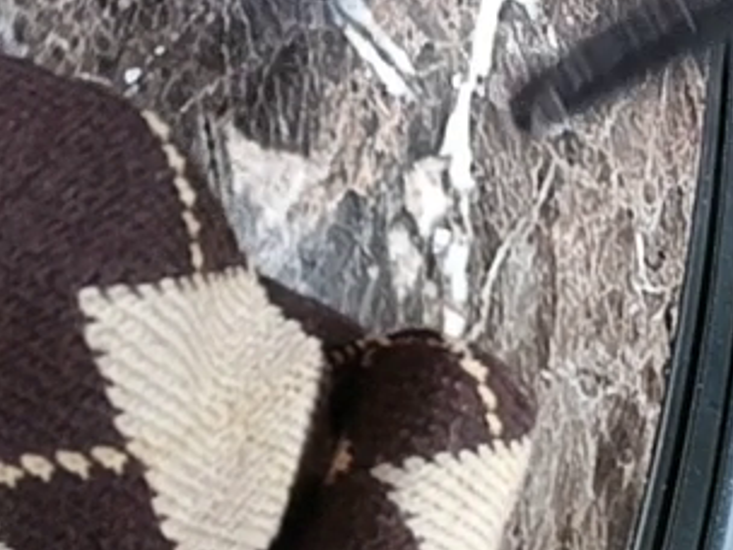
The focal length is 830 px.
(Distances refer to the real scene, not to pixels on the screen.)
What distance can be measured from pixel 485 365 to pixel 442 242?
47 millimetres

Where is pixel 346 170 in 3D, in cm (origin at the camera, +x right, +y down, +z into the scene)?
(-0.3, -1.6, 12.6)

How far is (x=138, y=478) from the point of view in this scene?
2.78 inches

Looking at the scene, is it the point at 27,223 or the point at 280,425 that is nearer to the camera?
the point at 27,223

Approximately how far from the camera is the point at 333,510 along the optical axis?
0.087m

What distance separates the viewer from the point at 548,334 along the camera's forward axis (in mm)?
162

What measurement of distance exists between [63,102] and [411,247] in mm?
75

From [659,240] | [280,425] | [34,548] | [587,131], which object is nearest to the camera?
[34,548]

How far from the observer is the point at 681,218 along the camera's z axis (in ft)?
0.739

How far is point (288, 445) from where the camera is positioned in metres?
0.087

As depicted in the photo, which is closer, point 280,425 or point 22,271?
point 22,271

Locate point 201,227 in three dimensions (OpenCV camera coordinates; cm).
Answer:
(-1.6, -0.5, 7.8)

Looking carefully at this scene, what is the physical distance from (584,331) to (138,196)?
0.403 feet

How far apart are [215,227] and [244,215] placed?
0.030 meters

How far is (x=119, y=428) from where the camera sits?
6.9 centimetres

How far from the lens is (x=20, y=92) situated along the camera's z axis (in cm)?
6.5

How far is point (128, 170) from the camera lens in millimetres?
71

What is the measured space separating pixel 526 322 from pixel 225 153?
73mm

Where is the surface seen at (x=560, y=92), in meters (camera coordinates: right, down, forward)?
(0.019, -0.018, 0.079)

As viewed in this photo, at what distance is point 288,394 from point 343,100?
0.184ft

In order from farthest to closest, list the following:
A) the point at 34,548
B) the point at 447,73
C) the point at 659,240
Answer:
the point at 659,240 → the point at 447,73 → the point at 34,548

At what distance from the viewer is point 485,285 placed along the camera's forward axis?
0.148 meters

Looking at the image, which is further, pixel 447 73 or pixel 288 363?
pixel 447 73
